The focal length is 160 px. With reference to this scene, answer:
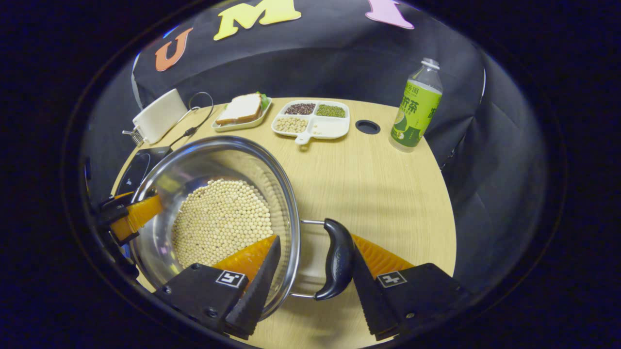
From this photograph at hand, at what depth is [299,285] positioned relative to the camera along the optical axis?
0.462ft

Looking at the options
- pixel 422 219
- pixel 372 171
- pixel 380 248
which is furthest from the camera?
pixel 372 171

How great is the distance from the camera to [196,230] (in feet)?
0.580

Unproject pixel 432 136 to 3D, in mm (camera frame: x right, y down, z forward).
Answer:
(532, -209, 514)

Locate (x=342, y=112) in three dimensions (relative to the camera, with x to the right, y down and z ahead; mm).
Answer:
(72, -175, 333)

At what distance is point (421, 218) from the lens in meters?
0.179

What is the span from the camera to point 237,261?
8.7 centimetres

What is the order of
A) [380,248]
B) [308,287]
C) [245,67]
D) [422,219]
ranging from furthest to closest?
[245,67] → [422,219] → [308,287] → [380,248]

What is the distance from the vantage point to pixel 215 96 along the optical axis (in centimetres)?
49.4

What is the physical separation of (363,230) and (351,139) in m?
0.196

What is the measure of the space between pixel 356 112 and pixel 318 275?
15.66 inches

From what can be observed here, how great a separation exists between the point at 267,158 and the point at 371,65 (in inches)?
20.29

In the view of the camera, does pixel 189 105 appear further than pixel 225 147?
Yes

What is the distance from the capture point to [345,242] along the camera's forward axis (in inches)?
4.45

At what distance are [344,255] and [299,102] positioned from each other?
40.7cm

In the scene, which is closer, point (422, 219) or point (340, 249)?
point (340, 249)

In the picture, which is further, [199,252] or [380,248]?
[199,252]

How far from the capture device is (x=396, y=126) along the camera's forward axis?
245 mm

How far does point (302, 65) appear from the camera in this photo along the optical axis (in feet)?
1.329

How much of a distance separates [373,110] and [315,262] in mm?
416

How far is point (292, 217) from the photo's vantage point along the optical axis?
0.118 metres

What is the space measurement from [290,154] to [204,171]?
156 millimetres

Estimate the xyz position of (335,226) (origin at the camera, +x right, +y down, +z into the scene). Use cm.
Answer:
(2.0, 4.6, 12.4)
